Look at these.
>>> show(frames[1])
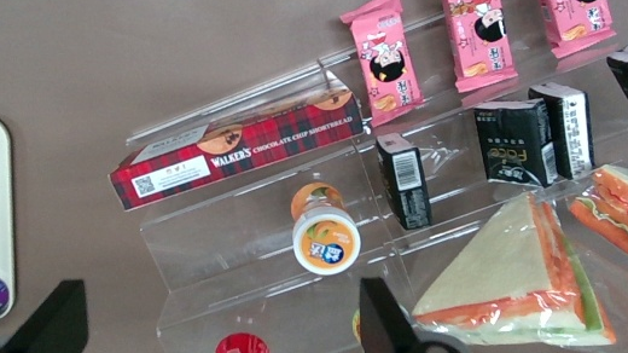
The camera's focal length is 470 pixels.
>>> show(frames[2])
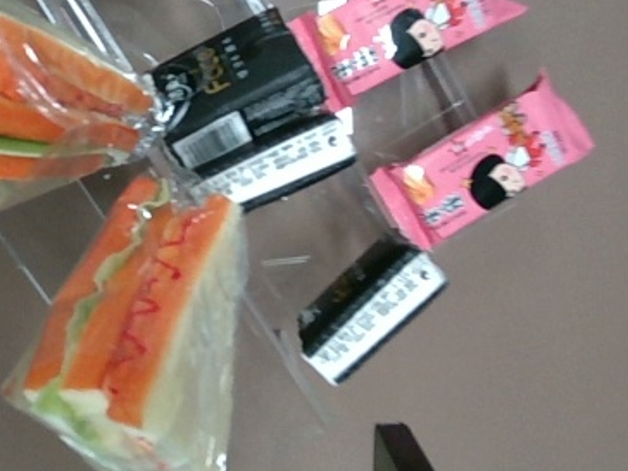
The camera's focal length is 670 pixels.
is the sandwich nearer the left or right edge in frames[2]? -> Left.
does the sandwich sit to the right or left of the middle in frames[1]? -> Right.
